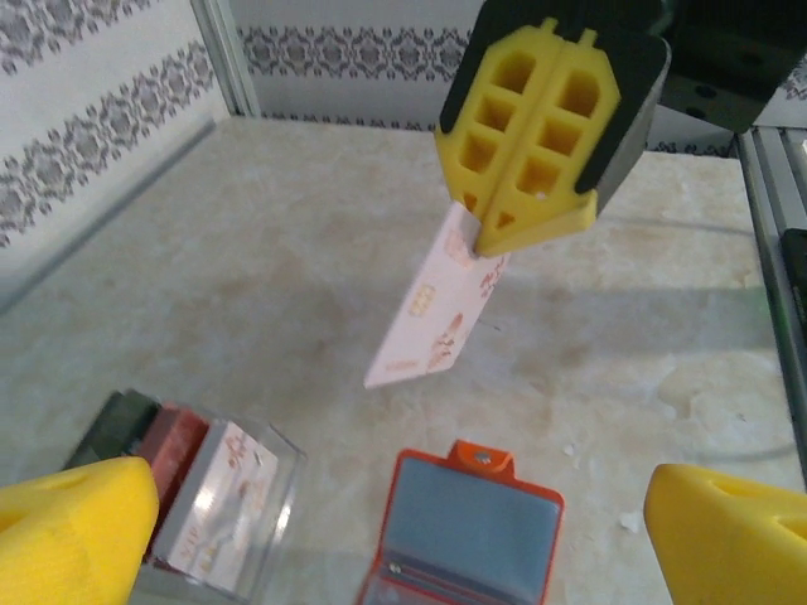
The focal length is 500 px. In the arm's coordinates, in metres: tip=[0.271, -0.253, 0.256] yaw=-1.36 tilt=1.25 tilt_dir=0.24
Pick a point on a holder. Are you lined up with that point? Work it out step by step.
Holder: at (465, 530)
Where the gripper would land, going straight down: below the image
Gap right in the image: about 0.021 m
Gap up in the image: about 0.074 m
Image right, in the arm's axes = (cos(yaw), sin(yaw)) = (cos(-1.36), sin(-1.36)) = (0.209, -0.978)
Image up, in the arm's axes = (-sin(yaw), cos(yaw)) = (0.978, 0.209)
Move = gap right * image right + gap up * image up = 0.021 * (0.209, -0.978) + 0.074 * (0.978, 0.209) = (0.077, -0.005) m
Goal = tip + move = (0.271, -0.253) + (0.077, -0.005) = (0.348, -0.258) m
Length of the move = sqrt(0.077^2 + (-0.005)^2) = 0.077 m
Lined up (within 0.02 m)? 0.077 >= 0.02, so no
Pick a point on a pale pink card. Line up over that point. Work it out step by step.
Pale pink card: at (438, 309)
Where the gripper would land, going straight down: below the image
Gap right in the image: about 0.009 m
Gap up in the image: about 0.063 m
Image right, in the arm's axes = (cos(yaw), sin(yaw)) = (cos(-1.36), sin(-1.36)) = (0.209, -0.978)
Image up, in the arm's axes = (-sin(yaw), cos(yaw)) = (0.978, 0.209)
Move = gap right * image right + gap up * image up = 0.009 * (0.209, -0.978) + 0.063 * (0.978, 0.209) = (0.063, 0.004) m
Goal = tip + move = (0.271, -0.253) + (0.063, 0.004) = (0.334, -0.249) m
Length of the move = sqrt(0.063^2 + 0.004^2) = 0.063 m
Already lined up (within 0.02 m)? 0.063 >= 0.02, so no
